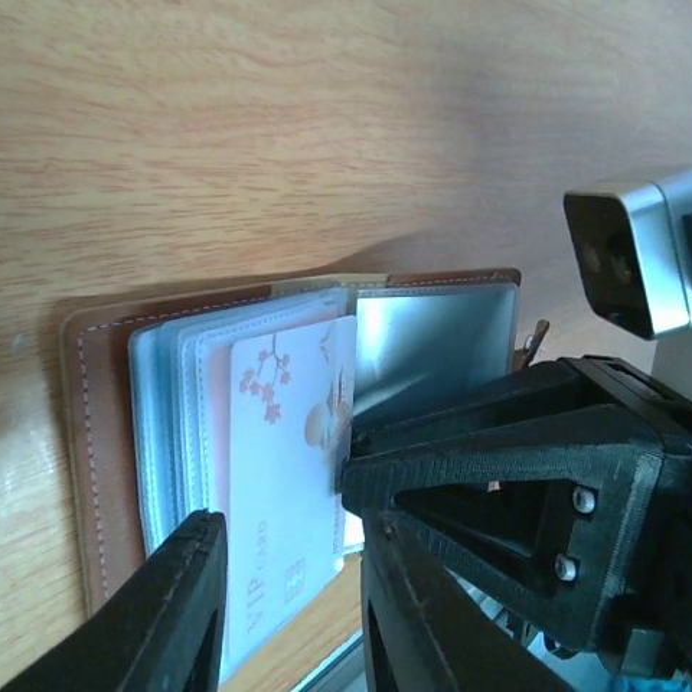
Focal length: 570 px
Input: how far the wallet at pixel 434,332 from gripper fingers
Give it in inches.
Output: 4.3 in
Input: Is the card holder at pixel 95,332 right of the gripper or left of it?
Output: left
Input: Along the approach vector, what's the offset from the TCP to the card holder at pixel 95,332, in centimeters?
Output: 3.6 cm
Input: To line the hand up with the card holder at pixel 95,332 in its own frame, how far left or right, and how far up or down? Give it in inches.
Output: left by 1.7 in, then up by 0.9 in
